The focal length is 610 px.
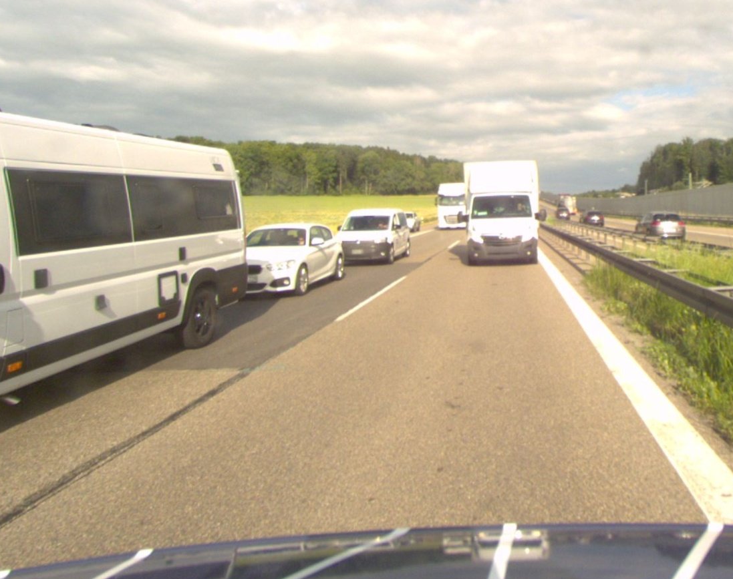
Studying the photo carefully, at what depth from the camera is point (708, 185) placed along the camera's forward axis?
205ft

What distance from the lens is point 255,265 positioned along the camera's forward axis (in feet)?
40.0

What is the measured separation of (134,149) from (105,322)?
2.71m

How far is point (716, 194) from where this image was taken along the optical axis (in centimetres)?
6069

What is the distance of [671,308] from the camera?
7.17m

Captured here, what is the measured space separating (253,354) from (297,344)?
62 centimetres

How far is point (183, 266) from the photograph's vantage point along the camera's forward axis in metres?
7.61

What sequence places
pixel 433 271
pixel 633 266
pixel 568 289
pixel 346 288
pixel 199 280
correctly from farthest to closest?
pixel 433 271 > pixel 346 288 > pixel 568 289 > pixel 633 266 > pixel 199 280

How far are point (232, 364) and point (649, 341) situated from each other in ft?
16.3

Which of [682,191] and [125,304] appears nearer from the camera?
[125,304]

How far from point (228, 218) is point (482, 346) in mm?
3877

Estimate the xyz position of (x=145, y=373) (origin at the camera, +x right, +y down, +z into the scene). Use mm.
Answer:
(-2284, 879, 7675)

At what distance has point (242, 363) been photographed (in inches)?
306

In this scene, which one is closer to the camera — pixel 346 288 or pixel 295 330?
pixel 295 330

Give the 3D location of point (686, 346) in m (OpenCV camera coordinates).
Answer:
(3.44, 0.64, 6.02)

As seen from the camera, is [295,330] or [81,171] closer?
[81,171]

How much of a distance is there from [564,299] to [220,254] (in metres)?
5.90

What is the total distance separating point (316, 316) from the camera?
1065 centimetres

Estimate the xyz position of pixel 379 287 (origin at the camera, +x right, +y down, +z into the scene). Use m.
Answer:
(0.45, -0.06, 14.20)

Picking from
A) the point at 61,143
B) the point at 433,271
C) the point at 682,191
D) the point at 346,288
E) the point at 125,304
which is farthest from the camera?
the point at 682,191

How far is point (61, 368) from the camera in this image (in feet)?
19.1

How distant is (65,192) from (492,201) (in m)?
14.1

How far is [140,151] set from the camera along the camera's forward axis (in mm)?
7116
